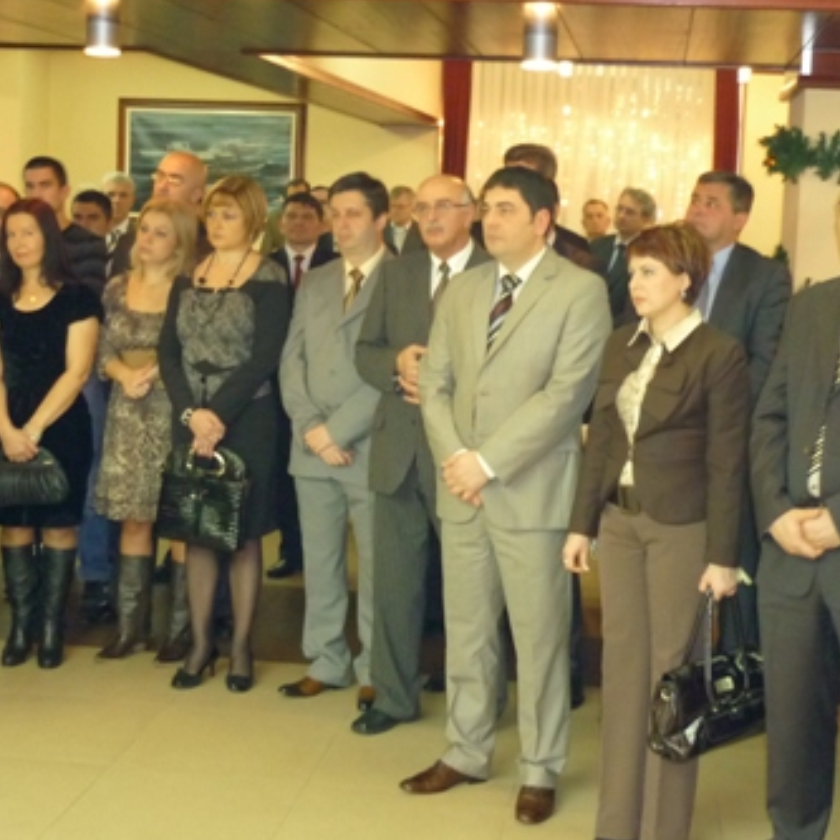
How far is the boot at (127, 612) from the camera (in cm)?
579.1
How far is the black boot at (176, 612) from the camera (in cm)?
579.6
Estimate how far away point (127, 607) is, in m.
5.74
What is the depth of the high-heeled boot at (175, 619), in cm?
579.6
